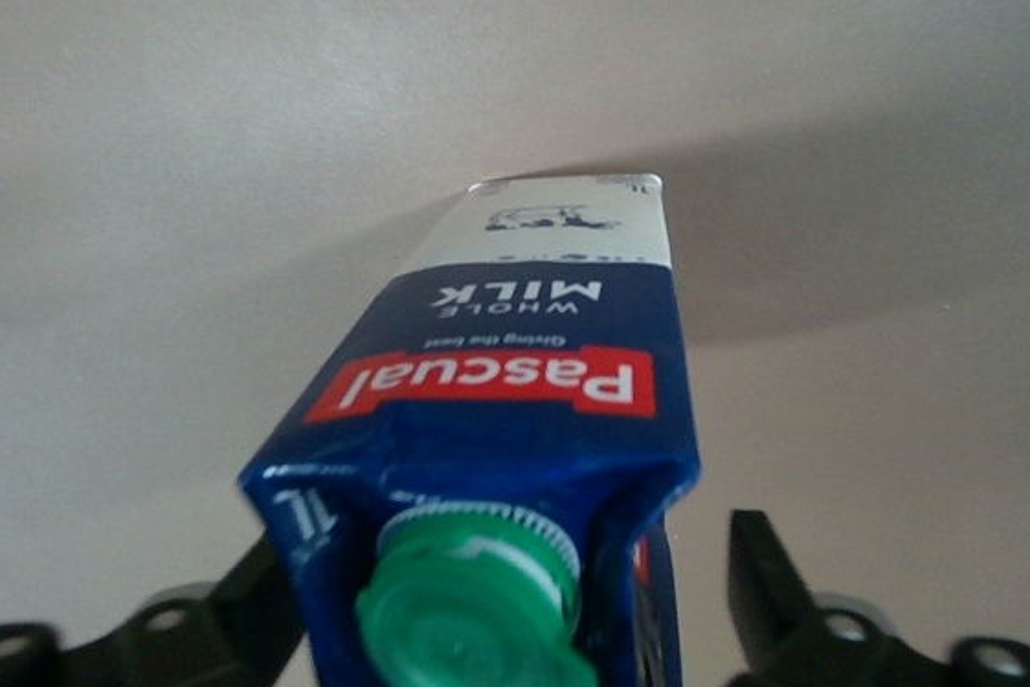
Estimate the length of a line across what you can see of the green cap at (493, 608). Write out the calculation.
Real size ~ 3.1 cm
Opposite edges: (357, 608), (577, 608)
Apparent size = 577 - 357 = 220 px
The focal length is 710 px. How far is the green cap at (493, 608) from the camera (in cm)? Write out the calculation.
Depth = focal length * real size / apparent size = 710 * 3.1 / 220 = 10.0 cm
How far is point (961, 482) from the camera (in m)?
0.313
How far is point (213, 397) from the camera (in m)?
0.325
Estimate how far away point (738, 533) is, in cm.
14.2
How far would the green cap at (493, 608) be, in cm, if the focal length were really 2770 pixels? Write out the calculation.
Depth = focal length * real size / apparent size = 2770 * 3.1 / 220 = 39.0 cm
